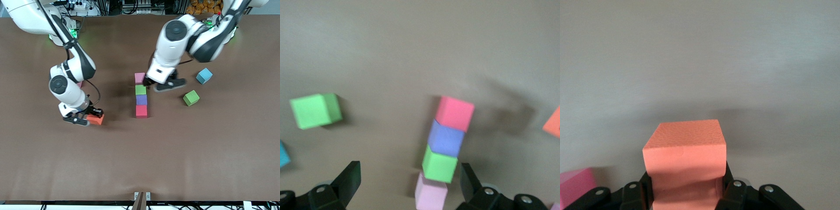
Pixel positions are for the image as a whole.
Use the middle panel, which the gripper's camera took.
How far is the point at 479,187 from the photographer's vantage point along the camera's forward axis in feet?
0.380

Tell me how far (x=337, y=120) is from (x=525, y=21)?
495mm

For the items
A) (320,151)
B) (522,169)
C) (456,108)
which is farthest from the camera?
(522,169)

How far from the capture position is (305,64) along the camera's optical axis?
1.214 feet

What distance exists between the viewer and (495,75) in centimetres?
40.7

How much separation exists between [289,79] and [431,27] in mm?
336

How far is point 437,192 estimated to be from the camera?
36.5cm

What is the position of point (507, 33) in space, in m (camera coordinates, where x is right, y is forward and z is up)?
(0.202, 0.394, 0.173)

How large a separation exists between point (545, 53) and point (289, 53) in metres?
0.591

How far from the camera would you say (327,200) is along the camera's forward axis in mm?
91

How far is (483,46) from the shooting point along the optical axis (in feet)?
1.294

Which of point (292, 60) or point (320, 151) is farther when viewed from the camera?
point (320, 151)

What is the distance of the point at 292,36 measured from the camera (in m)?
0.360

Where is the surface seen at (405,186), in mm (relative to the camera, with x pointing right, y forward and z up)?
(-41, 428, -202)

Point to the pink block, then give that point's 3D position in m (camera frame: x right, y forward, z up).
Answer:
(430, 195), at (0.020, 0.365, -0.192)

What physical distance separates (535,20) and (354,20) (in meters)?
0.415

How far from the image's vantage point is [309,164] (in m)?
0.402

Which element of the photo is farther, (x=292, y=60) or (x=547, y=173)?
(x=547, y=173)
